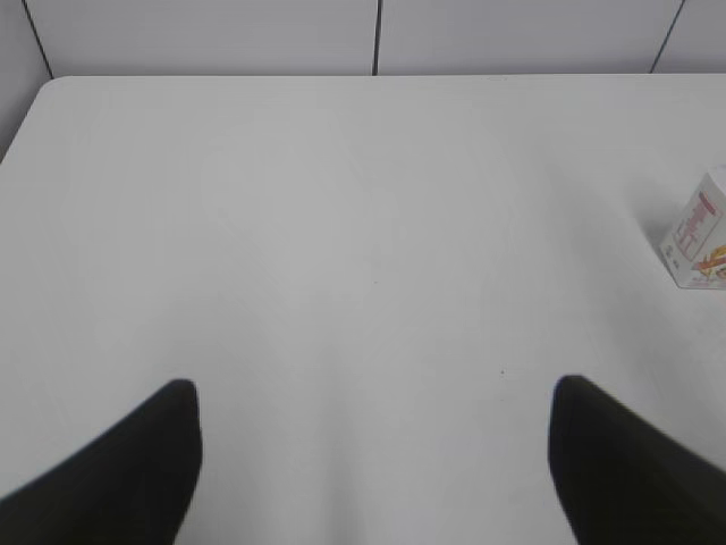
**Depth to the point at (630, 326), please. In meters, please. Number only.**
0.42

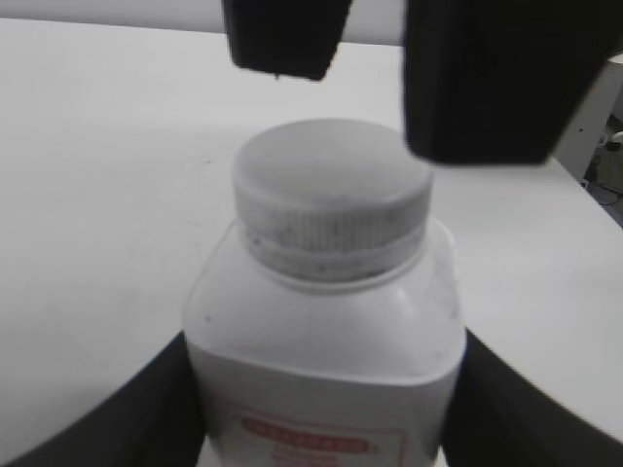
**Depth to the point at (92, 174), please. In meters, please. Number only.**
0.27

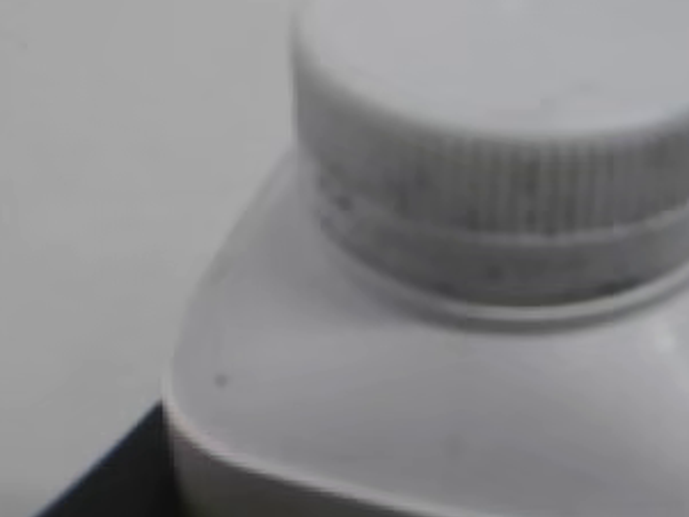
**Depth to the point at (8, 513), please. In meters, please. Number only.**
0.18

